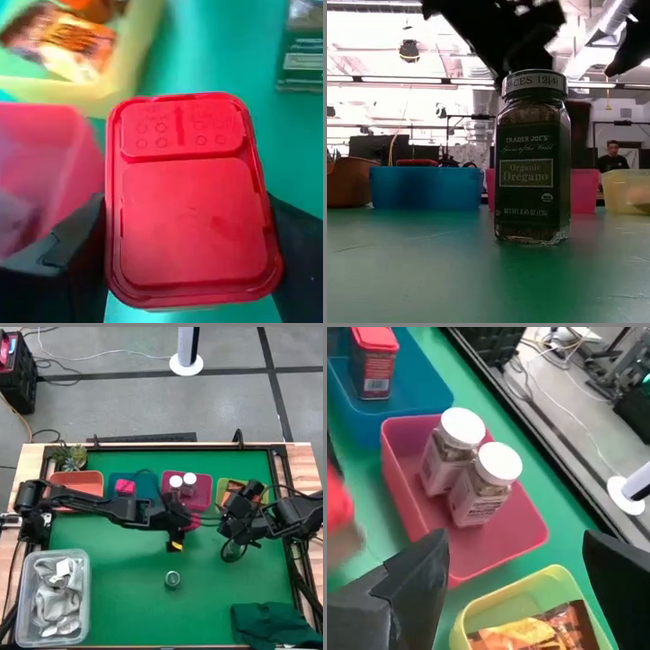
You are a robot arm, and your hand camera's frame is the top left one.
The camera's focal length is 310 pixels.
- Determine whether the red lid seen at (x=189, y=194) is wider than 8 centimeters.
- No
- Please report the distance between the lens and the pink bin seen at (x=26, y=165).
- Looks like 29.1 centimeters.
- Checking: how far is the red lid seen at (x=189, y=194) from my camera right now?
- Estimated at 8.6 centimeters.
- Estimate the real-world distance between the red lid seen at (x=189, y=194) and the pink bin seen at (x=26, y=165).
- Straight line: 24.2 centimeters.
